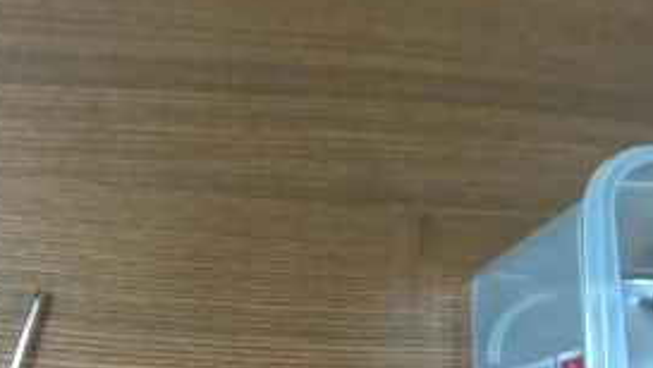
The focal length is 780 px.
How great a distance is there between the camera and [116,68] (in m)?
0.291

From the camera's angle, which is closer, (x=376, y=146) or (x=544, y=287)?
(x=544, y=287)

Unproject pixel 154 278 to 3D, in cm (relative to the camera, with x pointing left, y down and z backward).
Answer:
(6.0, 3.3, -26.7)

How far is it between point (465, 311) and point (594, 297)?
0.321 feet

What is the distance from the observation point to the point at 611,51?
1.168ft

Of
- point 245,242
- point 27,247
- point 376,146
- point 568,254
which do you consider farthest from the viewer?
point 376,146

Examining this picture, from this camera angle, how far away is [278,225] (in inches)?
11.27

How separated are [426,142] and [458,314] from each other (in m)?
0.070

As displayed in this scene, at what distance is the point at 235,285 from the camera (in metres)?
0.274

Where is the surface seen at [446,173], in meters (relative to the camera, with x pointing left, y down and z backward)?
(-0.047, -0.004, -0.313)

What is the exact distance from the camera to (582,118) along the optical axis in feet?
1.113

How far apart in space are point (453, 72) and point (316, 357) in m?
0.133

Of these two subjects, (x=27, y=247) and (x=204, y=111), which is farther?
(x=204, y=111)

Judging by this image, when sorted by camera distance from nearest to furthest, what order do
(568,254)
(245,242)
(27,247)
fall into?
(568,254), (27,247), (245,242)

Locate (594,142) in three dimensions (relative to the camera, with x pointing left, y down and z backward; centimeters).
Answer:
(-11.2, -1.7, -33.7)

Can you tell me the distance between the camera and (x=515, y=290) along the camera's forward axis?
254mm

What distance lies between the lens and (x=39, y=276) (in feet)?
0.842

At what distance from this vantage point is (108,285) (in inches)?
10.31

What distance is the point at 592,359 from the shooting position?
19.5 cm

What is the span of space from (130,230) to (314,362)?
0.080 meters

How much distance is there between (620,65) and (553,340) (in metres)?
0.179

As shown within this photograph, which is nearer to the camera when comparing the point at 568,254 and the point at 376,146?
the point at 568,254
